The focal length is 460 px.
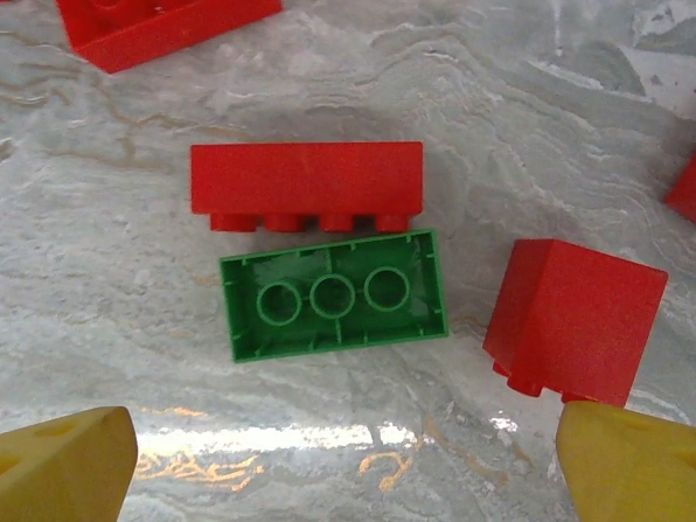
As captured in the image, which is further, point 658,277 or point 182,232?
point 182,232

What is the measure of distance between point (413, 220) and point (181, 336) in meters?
0.090

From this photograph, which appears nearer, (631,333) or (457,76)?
(631,333)

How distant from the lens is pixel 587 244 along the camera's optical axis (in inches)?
5.93

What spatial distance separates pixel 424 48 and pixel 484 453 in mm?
138

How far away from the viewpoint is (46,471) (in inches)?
2.68

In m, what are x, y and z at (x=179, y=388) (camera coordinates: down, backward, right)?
(0.045, -0.159, -0.059)

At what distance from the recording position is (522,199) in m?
0.151

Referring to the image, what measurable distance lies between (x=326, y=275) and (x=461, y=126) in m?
0.068

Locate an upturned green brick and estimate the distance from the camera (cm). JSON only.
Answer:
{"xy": [333, 296], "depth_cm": 14.3}

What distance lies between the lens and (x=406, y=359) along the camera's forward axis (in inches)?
6.09

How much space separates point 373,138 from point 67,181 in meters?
0.108

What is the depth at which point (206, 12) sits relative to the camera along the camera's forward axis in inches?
5.30

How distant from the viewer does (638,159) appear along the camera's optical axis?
5.85 inches

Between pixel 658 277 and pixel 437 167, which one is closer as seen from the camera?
pixel 658 277

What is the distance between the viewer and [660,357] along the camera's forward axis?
151 millimetres

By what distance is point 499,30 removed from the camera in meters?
0.149

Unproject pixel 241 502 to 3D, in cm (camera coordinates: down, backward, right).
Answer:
(8.5, -15.9, -3.7)
